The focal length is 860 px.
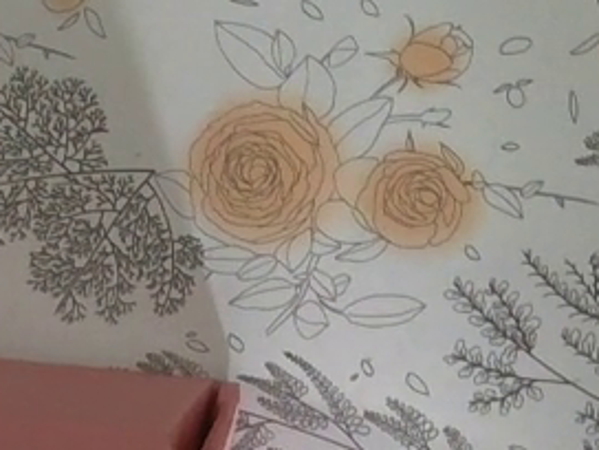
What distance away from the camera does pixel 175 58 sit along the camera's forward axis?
0.242 metres

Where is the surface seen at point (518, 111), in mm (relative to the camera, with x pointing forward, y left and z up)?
(241, -57, 30)

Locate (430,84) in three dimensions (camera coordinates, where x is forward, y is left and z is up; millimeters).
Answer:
(241, -34, 38)

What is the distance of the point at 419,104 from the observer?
0.241 m

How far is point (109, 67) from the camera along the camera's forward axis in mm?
241

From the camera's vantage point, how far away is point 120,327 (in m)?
0.231

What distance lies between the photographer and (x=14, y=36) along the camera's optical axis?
242 mm

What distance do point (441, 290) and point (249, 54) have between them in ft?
0.270

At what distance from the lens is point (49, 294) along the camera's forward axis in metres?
0.232

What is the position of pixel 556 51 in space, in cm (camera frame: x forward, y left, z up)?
(24.3, -6.7, 4.6)

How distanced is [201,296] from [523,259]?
8.4cm

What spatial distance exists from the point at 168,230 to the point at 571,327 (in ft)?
0.351

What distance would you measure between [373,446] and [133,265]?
0.079 metres

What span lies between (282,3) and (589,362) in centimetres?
12.4

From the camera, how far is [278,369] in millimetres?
230

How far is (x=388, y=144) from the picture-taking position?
239mm

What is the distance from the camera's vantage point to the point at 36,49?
9.52 inches

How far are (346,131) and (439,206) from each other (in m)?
0.032
